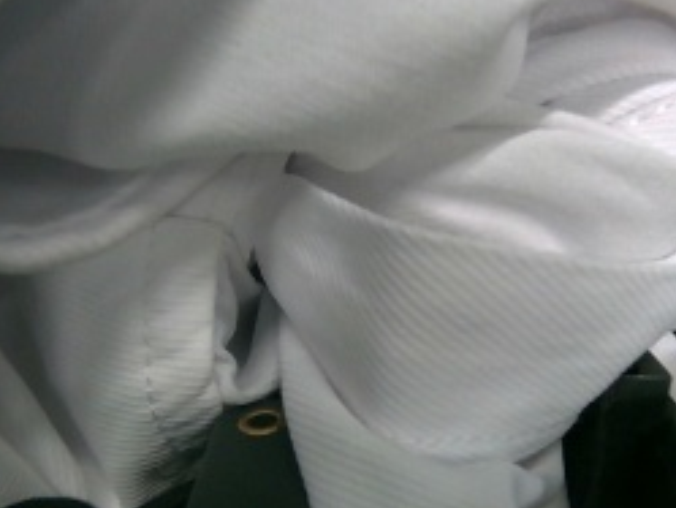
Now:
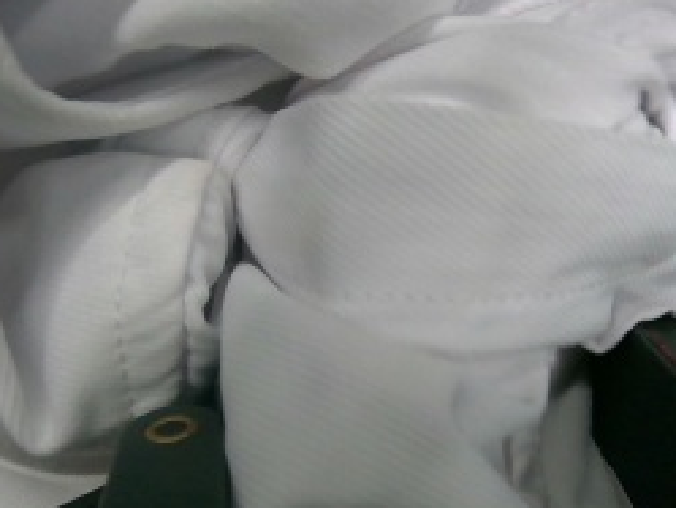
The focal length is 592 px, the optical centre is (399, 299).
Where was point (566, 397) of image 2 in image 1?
out of view
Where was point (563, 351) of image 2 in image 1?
out of view
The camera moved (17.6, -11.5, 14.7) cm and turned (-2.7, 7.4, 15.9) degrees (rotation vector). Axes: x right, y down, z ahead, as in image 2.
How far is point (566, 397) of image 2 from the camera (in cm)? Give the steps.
Match in image 1: out of view, so can't triangulate
Depth: about 9.5 cm
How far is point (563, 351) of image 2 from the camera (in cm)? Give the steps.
Match in image 1: out of view, so can't triangulate
Depth: about 9.5 cm
